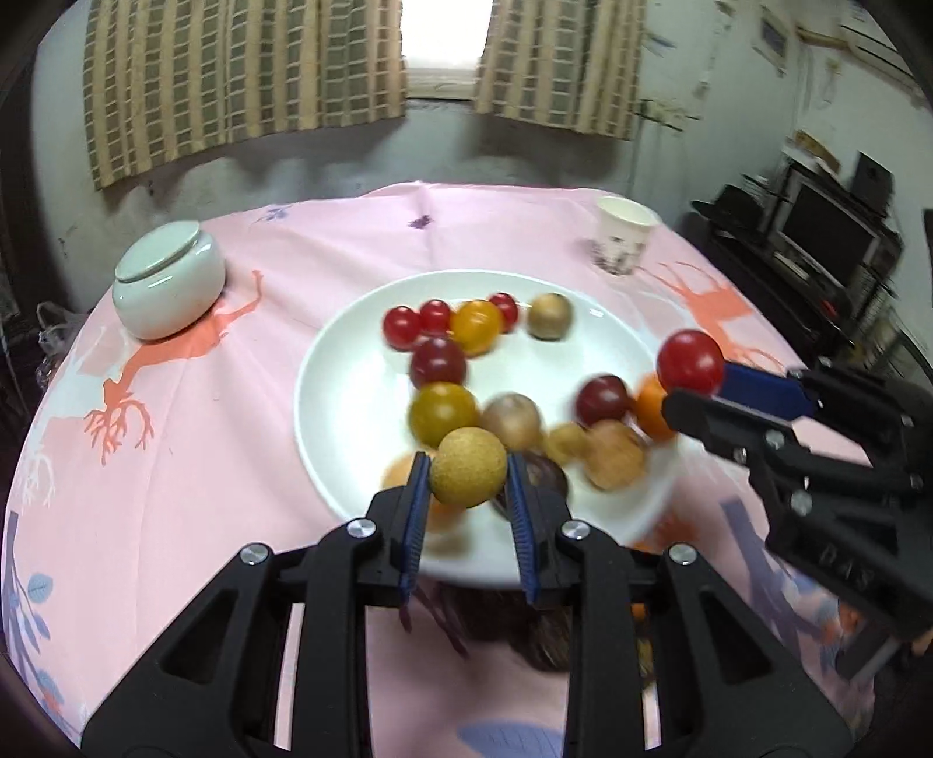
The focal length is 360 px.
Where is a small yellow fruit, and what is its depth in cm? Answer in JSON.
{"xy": [467, 469], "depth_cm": 10.8}
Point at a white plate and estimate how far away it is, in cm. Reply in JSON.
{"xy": [354, 390], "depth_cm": 23.8}
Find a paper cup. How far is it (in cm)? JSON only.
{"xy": [627, 224], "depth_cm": 32.3}
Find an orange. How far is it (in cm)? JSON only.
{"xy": [649, 398], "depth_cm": 19.4}
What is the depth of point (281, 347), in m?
0.27
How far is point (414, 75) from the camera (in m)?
0.68
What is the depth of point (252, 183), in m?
0.74
